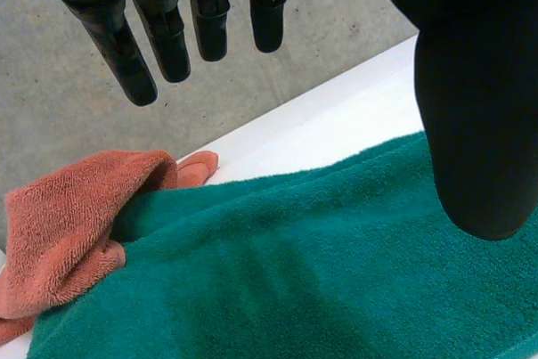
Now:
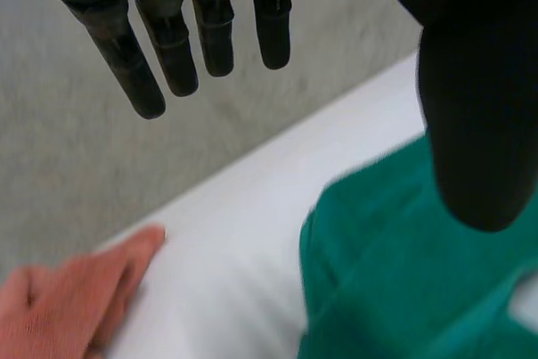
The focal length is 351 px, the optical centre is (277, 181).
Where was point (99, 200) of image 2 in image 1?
[147, 131]
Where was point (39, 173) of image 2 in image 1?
[92, 97]
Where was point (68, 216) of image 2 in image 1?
[117, 143]
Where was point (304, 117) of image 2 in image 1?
[353, 65]
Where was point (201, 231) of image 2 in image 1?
[256, 158]
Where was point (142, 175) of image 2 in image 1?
[190, 109]
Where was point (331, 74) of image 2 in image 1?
[385, 21]
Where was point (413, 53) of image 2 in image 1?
hidden
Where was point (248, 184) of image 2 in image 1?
[301, 120]
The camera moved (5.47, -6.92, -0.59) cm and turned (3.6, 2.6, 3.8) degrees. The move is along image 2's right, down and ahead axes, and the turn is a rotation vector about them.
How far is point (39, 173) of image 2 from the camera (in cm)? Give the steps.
Match in image 1: (92, 97)
Lens distortion: small
With the camera's turn undone = (92, 97) rotated by (-3.6, -2.6, -3.8) degrees = (69, 131)
Disparity in y = 131 - 173 = -42 px
Pixels from centre = 131 - 181 = -50 px
Depth = (focal length * move down - pixels from centre * move ahead) / disparity = (351 * (-6.92) - (-50) * (-0.59)) / (-42) = (-2428.92 - 29.5) / (-42) = -2458.42 / (-42) = 58.5 cm
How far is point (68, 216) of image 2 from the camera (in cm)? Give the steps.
Match in image 1: (117, 143)
Lens distortion: small
With the camera's turn undone = (117, 143) rotated by (-3.6, -2.6, -3.8) degrees = (97, 176)
Disparity in y = 176 - 216 = -40 px
Pixels from centre = 176 - 181 = -5 px
Depth = (focal length * move down - pixels from centre * move ahead) / disparity = (351 * (-6.92) - (-5) * (-0.59)) / (-40) = (-2428.92 - 2.95) / (-40) = -2431.87 / (-40) = 60.8 cm
